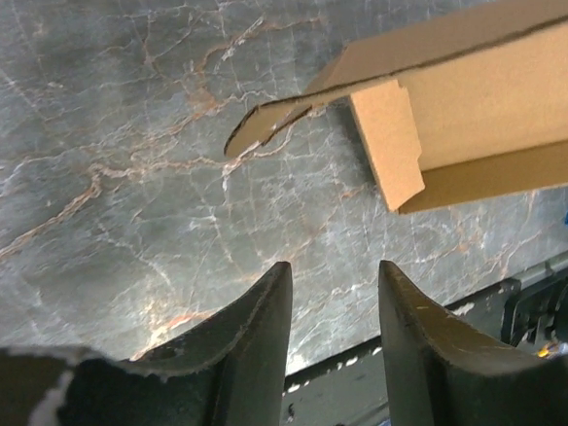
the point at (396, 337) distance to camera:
9.7 centimeters
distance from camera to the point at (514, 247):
33.2 centimeters
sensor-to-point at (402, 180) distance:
20.3 centimeters
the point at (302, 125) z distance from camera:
19.4 centimeters
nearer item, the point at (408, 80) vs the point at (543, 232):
the point at (408, 80)
